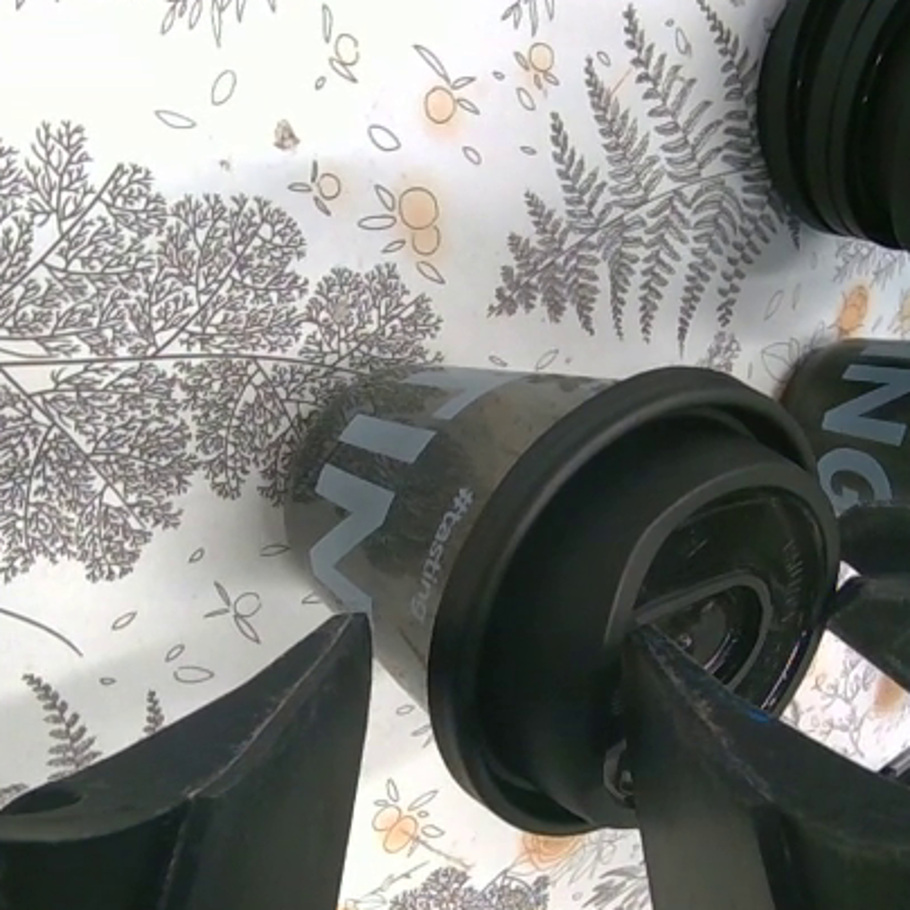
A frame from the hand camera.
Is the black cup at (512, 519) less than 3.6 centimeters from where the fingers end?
Yes.
